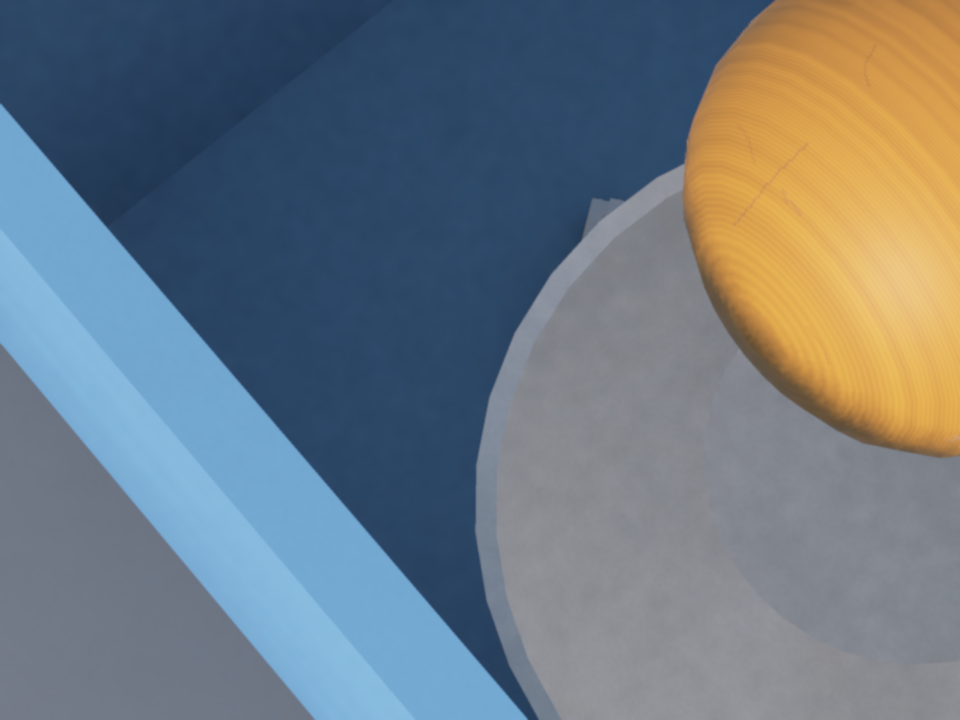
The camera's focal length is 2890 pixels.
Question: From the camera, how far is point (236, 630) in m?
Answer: Approx. 0.520 m.

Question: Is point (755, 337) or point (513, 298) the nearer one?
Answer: Point (755, 337).

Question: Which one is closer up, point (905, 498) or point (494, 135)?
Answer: Point (905, 498).

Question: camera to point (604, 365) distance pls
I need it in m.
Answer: Approx. 0.416 m.

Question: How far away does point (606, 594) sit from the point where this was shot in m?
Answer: Approx. 0.424 m.

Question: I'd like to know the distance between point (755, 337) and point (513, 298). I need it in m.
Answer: Approx. 0.196 m.

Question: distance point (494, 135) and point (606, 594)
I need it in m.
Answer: Approx. 0.140 m.

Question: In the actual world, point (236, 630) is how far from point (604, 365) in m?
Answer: Approx. 0.130 m.

